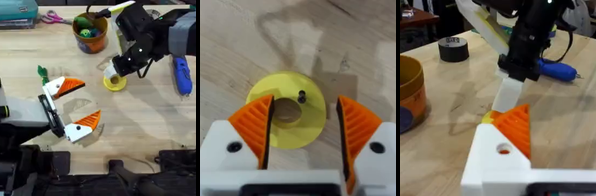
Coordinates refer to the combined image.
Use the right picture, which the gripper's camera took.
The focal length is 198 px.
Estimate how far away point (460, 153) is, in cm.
33.8
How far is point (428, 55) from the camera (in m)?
0.62
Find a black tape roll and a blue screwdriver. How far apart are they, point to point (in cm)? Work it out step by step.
Black tape roll: pixel (454, 49), depth ~ 57.5 cm
Blue screwdriver: pixel (555, 69), depth ~ 55.9 cm
Gap across the image ~ 29.8 cm
Depth gap = 57.5 - 55.9 = 1.6 cm
Straight-line distance = sqrt(gap across the image**2 + depth gap**2) = sqrt(29.8**2 + 1.6**2) = 29.8 cm
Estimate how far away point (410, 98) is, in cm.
32.9
